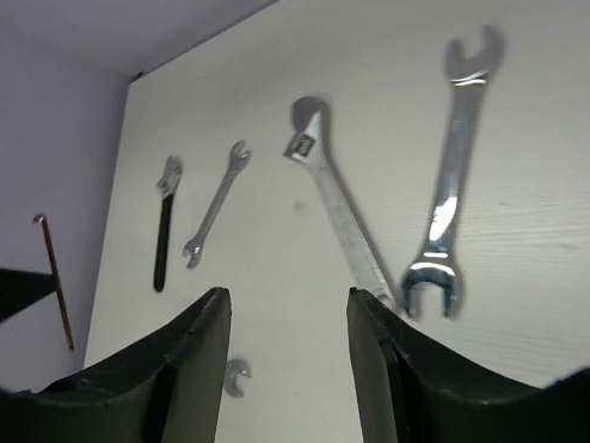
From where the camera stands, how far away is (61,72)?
0.81 m

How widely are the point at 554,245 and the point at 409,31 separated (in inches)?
8.90

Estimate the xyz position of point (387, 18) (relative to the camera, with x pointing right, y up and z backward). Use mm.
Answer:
(85, 187, -436)

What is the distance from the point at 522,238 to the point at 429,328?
9.2cm

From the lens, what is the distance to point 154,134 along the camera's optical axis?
745mm

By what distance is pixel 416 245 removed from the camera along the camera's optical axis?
36.7 centimetres

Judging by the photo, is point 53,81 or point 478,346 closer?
point 478,346

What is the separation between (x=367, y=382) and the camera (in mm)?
113

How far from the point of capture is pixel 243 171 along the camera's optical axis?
1.810 feet

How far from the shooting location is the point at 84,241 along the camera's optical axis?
82.3 centimetres

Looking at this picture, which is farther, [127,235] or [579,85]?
[127,235]

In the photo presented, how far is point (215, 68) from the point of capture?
64.6 centimetres

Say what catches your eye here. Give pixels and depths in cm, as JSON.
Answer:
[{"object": "small wrench", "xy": [217, 204], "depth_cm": 57.4}, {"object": "black-handled wrench", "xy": [163, 234], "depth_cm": 64.9}]

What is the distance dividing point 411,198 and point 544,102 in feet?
0.38

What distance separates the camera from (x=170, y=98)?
2.393ft

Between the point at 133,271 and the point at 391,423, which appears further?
the point at 133,271

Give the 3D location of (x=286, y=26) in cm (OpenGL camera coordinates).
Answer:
(-1.0, 22.5, -54.6)

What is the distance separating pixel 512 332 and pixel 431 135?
0.531 feet
